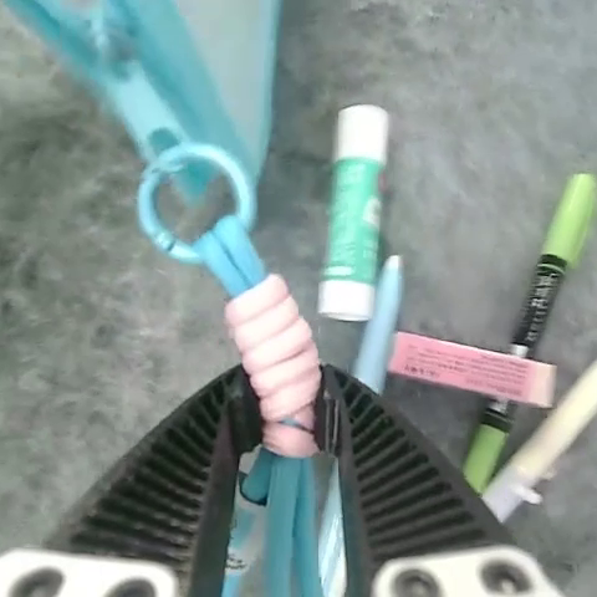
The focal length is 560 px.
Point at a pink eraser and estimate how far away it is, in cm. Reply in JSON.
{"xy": [501, 376], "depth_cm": 20.5}
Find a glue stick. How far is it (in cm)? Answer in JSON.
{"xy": [361, 136], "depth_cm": 20.9}
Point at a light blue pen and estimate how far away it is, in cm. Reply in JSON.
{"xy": [377, 336], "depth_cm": 20.8}
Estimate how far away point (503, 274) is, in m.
0.23
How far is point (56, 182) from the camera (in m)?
0.20
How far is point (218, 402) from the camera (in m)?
0.12
